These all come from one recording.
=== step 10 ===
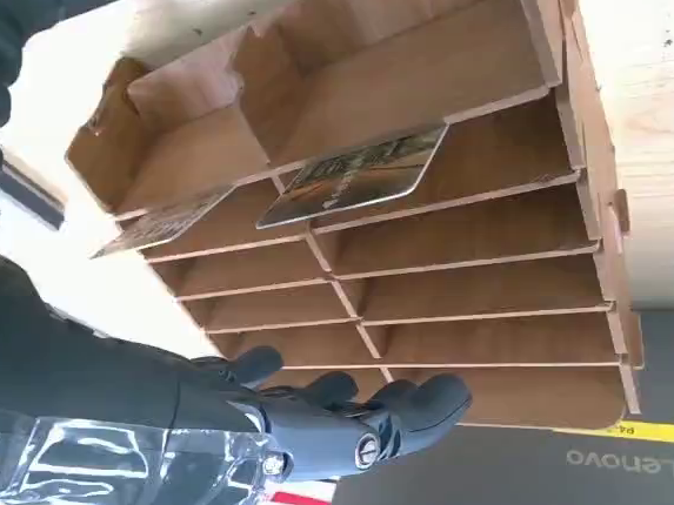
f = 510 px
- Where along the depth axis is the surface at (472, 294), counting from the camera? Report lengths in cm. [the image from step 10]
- approx. 19.5 cm
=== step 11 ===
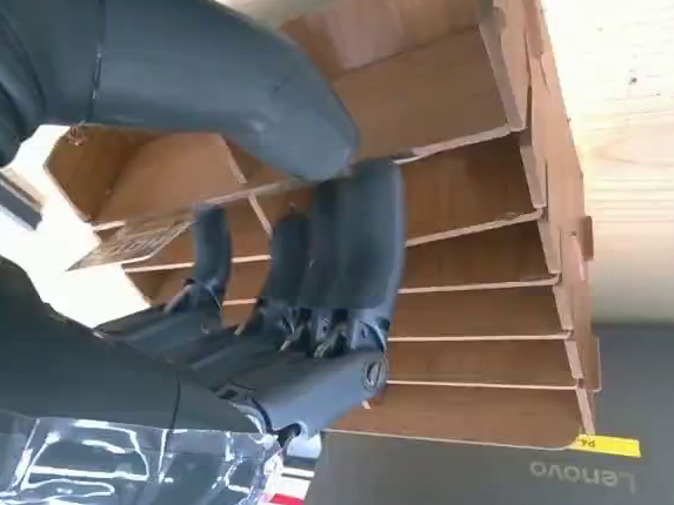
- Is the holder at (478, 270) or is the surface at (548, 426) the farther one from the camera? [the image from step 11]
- the surface at (548, 426)
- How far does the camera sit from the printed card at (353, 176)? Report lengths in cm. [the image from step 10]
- approx. 14.8 cm
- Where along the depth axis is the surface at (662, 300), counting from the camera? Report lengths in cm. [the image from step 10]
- approx. 35.2 cm
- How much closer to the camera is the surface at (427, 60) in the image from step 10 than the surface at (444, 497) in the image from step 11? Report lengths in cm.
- 15.1 cm
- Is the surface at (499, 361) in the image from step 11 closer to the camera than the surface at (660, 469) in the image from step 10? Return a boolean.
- true
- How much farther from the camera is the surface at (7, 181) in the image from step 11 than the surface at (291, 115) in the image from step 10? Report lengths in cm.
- 18.1 cm
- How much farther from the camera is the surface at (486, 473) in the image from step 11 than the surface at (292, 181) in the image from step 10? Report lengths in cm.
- 15.1 cm
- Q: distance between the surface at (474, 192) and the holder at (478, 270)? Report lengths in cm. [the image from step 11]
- approx. 2.8 cm
